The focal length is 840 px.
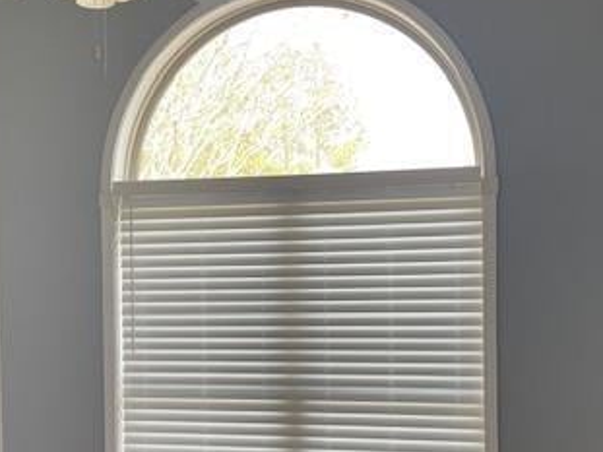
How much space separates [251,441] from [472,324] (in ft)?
3.55

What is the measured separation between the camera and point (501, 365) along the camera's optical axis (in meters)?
3.22

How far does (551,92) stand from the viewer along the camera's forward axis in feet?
10.6

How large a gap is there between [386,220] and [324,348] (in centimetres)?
59

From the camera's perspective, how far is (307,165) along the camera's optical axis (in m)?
3.61

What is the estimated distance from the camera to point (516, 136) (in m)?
3.27

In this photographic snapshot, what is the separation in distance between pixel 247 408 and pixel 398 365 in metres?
0.69

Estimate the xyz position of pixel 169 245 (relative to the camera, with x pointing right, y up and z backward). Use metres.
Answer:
(-0.57, -0.09, -3.73)

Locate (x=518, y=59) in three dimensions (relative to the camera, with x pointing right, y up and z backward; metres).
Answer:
(0.84, 0.64, -3.28)

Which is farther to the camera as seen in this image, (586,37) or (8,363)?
(8,363)

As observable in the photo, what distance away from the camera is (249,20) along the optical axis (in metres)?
3.78

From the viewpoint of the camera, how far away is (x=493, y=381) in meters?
3.21

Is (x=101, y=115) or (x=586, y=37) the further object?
(x=101, y=115)

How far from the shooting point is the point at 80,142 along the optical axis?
12.7 ft

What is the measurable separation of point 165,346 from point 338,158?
1122 mm

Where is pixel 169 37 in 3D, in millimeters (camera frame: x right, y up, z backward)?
(-555, 790, -3723)

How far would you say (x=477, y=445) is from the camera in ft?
10.7

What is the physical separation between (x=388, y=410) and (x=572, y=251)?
3.21 feet

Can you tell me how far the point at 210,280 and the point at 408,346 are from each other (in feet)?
2.98

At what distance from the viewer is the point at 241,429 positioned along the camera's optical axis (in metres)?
3.59
